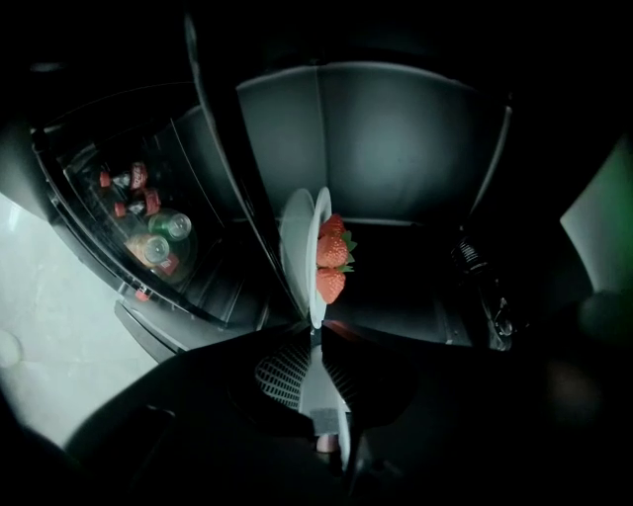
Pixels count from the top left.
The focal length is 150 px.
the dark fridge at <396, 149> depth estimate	22 cm
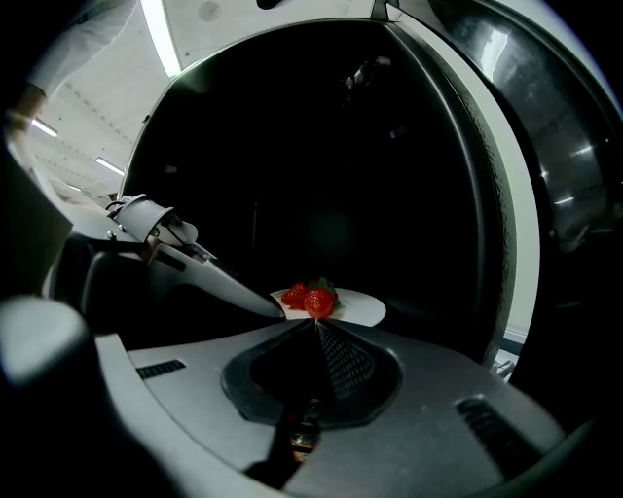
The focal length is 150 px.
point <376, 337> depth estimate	7 cm
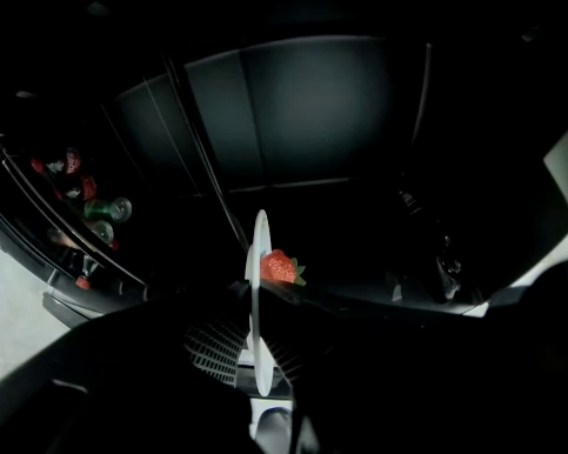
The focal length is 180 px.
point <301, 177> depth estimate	41 cm
